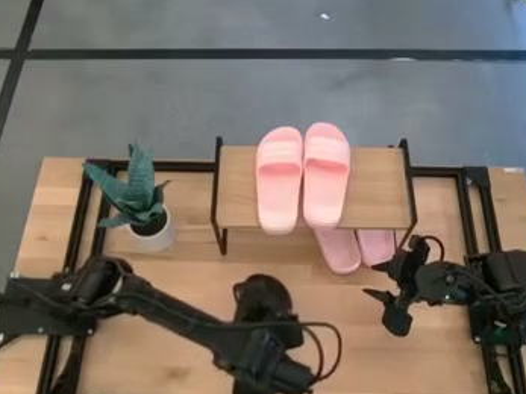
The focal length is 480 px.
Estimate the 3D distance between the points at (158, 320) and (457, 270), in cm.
44.5
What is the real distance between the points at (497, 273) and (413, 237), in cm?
17.8
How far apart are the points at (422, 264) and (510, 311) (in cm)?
22.1
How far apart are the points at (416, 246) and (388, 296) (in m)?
0.11
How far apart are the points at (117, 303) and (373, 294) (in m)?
0.47
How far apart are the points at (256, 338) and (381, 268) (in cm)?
35.3
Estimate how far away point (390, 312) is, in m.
0.84
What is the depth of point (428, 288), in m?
0.75
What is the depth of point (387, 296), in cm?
86.3
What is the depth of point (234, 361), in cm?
67.1
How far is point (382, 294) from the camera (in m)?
0.89
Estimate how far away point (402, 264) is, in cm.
81.1
